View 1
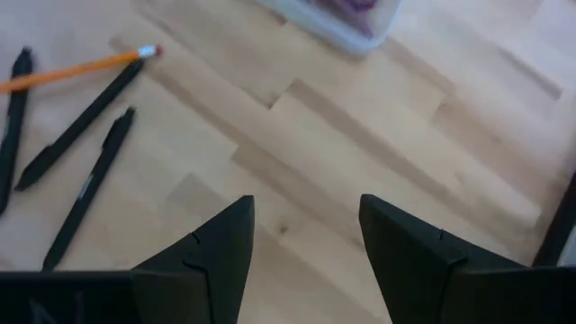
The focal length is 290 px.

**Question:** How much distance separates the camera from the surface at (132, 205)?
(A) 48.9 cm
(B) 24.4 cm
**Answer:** B

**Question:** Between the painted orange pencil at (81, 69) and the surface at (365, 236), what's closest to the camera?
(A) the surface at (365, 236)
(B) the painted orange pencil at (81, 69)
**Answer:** A

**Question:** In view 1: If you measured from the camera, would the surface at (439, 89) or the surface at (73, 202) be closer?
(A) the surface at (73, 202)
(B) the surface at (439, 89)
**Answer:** A

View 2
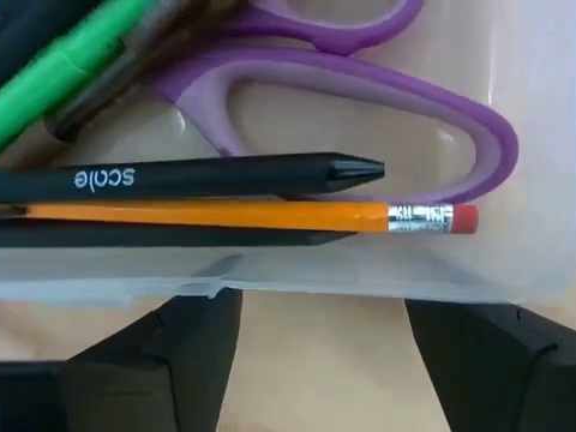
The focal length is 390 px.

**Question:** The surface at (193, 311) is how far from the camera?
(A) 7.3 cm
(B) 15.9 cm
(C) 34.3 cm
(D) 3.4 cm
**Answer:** A

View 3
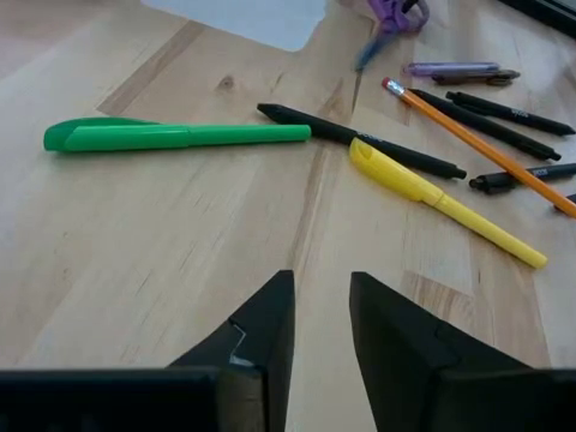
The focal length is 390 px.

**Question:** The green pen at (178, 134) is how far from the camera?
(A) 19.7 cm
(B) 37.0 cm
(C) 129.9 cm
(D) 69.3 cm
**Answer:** A

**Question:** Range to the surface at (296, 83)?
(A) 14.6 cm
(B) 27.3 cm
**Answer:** B

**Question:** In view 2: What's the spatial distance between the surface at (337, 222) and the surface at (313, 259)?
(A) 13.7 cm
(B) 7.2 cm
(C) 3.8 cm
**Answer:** C

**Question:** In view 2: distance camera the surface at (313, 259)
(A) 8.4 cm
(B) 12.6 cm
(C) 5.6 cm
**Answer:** B

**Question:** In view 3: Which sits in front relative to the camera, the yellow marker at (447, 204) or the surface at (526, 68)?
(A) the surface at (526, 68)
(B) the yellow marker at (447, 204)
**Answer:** B

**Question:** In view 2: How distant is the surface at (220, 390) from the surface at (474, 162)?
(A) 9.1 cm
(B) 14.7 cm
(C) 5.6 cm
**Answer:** A

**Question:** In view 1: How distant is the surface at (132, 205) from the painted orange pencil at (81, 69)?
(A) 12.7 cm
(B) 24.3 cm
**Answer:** A

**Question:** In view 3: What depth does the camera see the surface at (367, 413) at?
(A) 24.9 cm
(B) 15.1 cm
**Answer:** B

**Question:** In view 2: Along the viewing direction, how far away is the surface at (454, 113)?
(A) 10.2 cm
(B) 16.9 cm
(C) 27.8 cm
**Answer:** A

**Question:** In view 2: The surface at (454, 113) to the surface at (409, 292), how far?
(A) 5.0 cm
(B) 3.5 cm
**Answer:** A

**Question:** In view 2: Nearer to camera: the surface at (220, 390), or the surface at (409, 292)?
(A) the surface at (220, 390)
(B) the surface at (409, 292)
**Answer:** A

